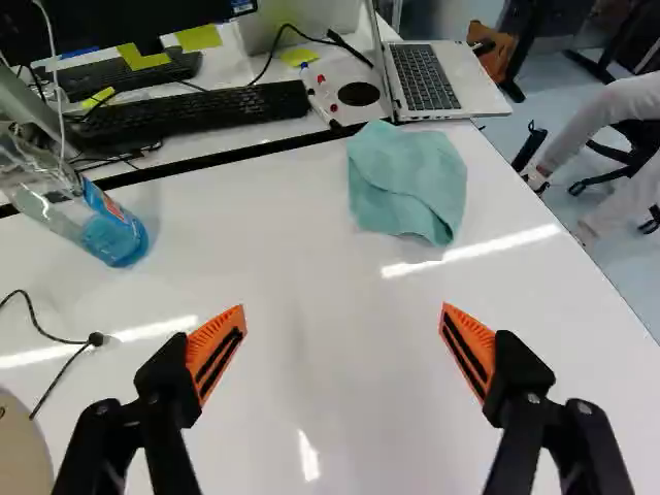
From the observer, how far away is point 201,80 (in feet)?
1.90

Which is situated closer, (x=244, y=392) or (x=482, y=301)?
(x=244, y=392)

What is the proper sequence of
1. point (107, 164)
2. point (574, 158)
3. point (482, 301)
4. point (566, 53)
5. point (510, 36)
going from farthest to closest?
point (566, 53), point (510, 36), point (574, 158), point (107, 164), point (482, 301)

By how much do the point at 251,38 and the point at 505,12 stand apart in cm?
216.5

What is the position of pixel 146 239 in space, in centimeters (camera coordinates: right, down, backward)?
(-28.6, -2.5, -36.5)

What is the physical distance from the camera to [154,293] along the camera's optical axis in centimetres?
32.7

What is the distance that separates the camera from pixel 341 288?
324mm

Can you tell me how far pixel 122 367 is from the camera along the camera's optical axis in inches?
11.11

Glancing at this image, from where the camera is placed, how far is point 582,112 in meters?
1.03

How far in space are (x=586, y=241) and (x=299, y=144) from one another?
128.4cm

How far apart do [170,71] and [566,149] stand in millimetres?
1564

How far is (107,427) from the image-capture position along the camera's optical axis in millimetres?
94

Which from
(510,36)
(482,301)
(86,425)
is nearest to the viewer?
(86,425)

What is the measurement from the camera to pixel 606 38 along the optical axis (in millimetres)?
2199

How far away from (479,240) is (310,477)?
346 mm

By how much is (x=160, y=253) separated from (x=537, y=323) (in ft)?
1.68

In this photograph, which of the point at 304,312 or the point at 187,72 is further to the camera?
the point at 187,72

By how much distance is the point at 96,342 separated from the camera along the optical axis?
11.24 inches

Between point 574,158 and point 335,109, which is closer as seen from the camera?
point 335,109

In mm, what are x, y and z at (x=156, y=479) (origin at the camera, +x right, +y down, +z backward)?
(-60, 73, -78)

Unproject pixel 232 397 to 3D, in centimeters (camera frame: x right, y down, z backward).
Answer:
(-11.4, 15.2, -26.4)

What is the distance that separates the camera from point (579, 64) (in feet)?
6.89

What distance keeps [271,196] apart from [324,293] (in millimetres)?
193
